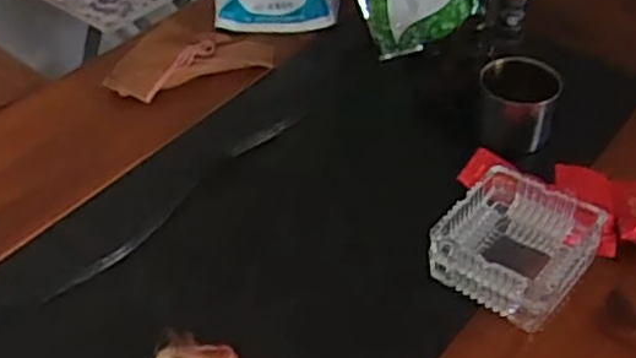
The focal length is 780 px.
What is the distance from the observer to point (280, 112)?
36.39 inches

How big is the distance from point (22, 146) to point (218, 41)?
264 mm

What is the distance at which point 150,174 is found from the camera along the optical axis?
0.86 meters

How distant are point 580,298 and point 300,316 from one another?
266 millimetres

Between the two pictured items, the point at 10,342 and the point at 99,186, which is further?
the point at 99,186

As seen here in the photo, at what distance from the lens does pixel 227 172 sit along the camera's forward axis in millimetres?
862

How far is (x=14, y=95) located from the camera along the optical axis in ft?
3.51

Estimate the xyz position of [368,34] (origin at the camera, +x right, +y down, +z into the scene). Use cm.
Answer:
(6.6, -18.7, 101.8)

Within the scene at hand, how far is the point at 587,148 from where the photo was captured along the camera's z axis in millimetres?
885

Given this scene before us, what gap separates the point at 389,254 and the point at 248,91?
0.27m

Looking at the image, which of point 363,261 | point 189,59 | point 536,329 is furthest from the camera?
point 189,59

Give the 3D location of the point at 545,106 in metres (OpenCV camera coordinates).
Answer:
(0.245, -0.079, 0.826)

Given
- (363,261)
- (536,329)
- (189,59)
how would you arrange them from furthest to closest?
(189,59), (363,261), (536,329)

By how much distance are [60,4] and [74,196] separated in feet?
2.22

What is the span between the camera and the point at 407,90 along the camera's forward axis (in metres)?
0.93

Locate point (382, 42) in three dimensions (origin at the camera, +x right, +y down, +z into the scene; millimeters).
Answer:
(83, -174, 996)

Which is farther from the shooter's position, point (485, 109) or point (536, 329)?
point (485, 109)

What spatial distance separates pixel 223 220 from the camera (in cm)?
81.4

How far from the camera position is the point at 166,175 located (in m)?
0.86

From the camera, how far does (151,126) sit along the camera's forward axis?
938 millimetres

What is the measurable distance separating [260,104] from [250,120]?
0.04 metres

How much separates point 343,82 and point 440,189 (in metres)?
0.20
